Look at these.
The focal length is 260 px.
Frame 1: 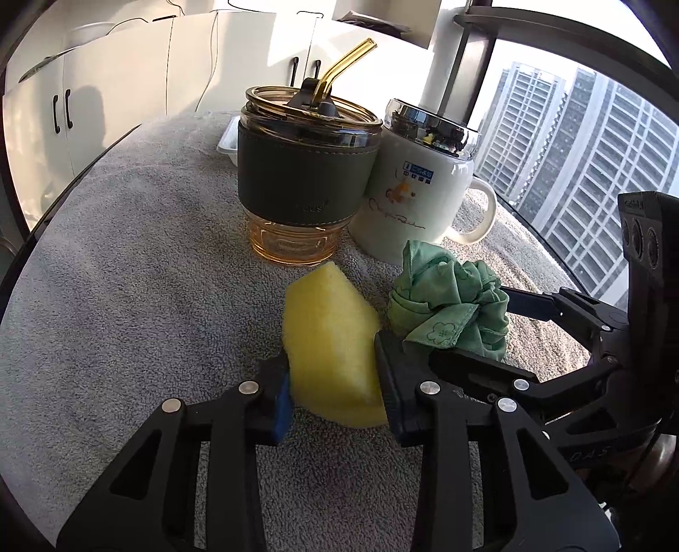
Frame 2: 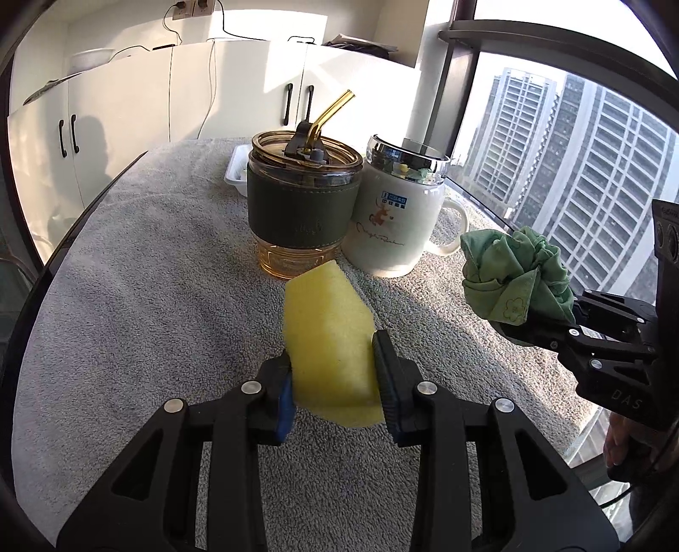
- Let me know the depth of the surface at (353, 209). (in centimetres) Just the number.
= 21
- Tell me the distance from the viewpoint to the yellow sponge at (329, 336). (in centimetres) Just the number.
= 9
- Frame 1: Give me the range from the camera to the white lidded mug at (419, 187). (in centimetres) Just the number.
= 16
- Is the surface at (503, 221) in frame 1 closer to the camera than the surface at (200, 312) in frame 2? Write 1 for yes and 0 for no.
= 0
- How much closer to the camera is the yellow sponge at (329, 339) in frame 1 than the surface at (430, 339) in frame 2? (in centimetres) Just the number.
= 11
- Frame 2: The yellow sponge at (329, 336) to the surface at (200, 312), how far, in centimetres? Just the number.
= 14
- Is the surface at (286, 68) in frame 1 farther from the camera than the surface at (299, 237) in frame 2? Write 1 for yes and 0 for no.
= 1
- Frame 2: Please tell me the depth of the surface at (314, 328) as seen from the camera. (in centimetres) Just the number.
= 10
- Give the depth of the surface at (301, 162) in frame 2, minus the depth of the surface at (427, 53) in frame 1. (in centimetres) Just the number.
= -42
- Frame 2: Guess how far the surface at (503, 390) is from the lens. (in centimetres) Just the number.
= 17
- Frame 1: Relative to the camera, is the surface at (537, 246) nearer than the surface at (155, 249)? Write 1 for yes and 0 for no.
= 0
